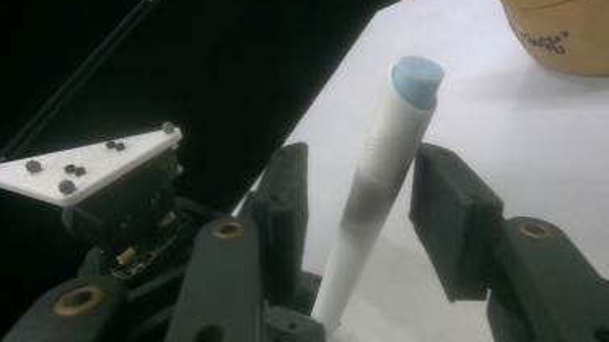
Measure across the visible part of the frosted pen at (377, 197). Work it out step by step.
Physical size ≈ 1.2 cm
Opposite edges: (351, 189), (393, 203)
Size in pixels = √((393 - 351)² + (203 - 189)²) = 44 px
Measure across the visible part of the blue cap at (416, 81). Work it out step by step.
Physical size ≈ 1.0 cm
Opposite edges: (392, 74), (437, 88)
Size in pixels = √((437 - 392)² + (88 - 74)²) = 47 px
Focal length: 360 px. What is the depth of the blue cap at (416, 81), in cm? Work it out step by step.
Depth = focal length × physical size / size in pixels = 360 × 1.0 / 47 = 7.7 cm
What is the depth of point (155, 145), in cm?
17.8
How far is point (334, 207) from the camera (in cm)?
32.0
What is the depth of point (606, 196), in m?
0.159
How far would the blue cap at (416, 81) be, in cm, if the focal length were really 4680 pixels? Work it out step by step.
Depth = focal length × physical size / size in pixels = 4680 × 1.0 / 47 = 99.6 cm
